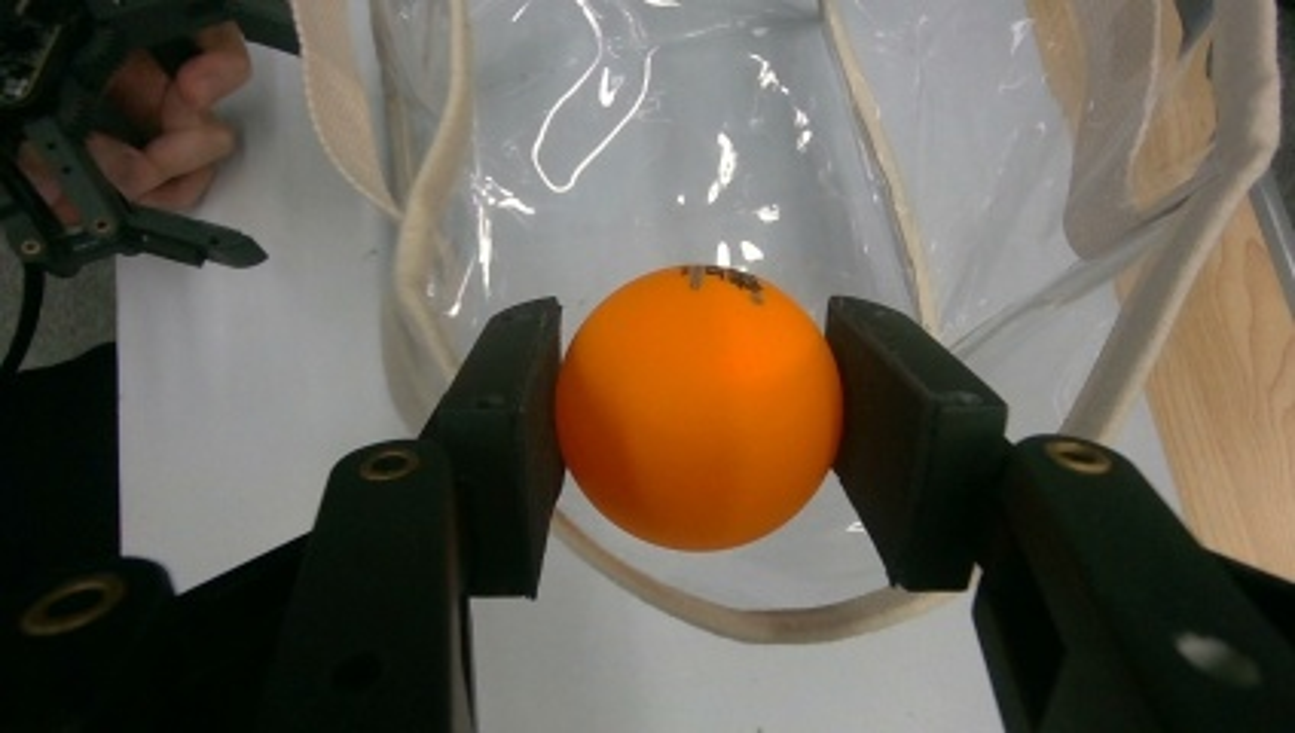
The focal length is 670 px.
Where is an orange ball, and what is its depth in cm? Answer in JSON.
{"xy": [697, 383], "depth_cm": 8.9}
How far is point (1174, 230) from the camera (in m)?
0.121
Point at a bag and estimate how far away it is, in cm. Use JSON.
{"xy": [942, 160], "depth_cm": 33.1}
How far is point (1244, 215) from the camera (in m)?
0.351
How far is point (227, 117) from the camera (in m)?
0.349
